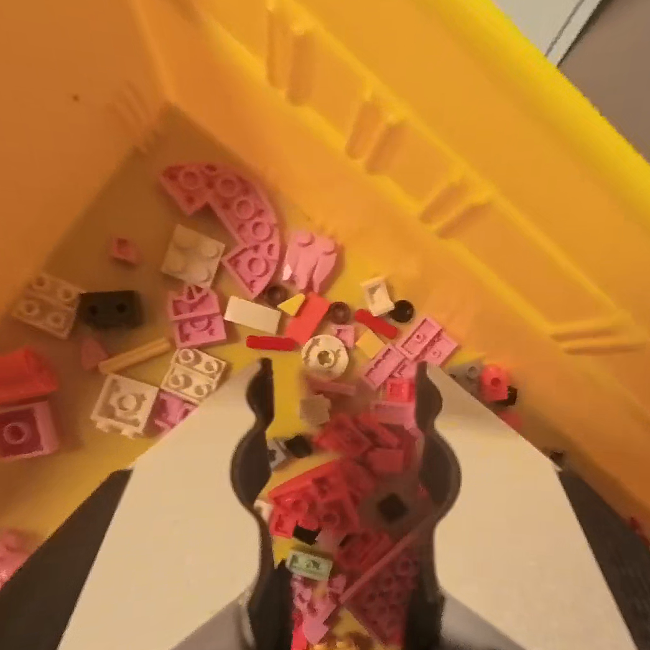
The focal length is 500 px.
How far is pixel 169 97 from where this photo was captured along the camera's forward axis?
168 mm

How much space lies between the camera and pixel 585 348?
12.7 centimetres

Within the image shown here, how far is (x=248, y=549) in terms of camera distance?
0.073 meters

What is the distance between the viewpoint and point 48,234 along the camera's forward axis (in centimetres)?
16.2

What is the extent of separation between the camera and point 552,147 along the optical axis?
87 mm

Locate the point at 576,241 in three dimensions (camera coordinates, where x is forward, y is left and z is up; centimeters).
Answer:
(10.0, -5.0, 1.5)

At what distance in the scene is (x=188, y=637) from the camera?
5.9 cm

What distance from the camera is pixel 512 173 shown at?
97 mm

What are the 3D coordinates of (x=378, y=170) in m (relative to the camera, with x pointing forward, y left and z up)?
(0.125, -0.013, 0.034)

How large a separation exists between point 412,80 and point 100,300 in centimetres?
11.3

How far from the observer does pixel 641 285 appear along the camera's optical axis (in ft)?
0.321

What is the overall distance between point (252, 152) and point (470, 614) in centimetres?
13.9

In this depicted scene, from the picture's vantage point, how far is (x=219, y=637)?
61 mm

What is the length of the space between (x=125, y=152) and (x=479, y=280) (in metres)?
0.114

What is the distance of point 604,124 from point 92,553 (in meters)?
0.102

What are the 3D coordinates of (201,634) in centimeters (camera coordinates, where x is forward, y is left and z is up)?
(6.0, 1.6, -4.0)
